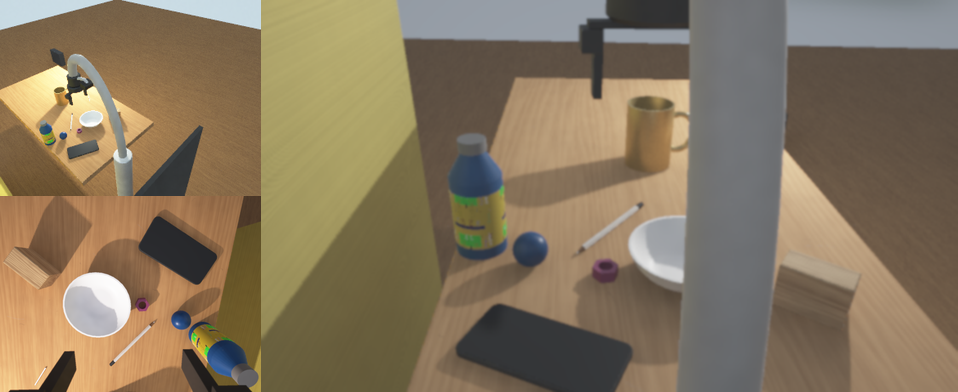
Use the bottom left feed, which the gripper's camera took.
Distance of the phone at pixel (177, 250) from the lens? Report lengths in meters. 0.300 m or so.
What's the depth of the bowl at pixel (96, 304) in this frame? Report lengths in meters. I'd say 0.323 m.
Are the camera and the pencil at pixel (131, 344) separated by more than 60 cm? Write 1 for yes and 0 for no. 0
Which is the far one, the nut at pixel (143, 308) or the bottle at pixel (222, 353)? The more distant is the nut.
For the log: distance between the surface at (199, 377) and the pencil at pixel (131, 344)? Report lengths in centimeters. Close to 26.0 cm.
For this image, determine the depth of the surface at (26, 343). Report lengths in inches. The surface at (26, 343) sits about 13.5 in away.
